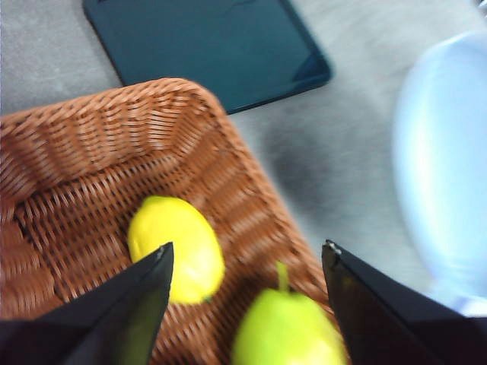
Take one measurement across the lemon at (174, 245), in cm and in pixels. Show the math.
Actual span ~ 7.7 cm
Opposite edges: (140, 208), (216, 290)
Span in pixels = sqrt((216 - 140)**2 + (290 - 208)**2) = 112 px
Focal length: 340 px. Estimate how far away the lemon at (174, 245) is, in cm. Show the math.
Distance from the camera = focal length * actual span / span in pixels = 340 * 7.7 / 112 = 23.4 cm
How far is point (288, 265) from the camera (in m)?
0.272
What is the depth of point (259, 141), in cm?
37.1
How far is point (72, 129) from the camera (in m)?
0.244
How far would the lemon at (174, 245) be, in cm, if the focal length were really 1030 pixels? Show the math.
Distance from the camera = focal length * actual span / span in pixels = 1030 * 7.7 / 112 = 70.8 cm
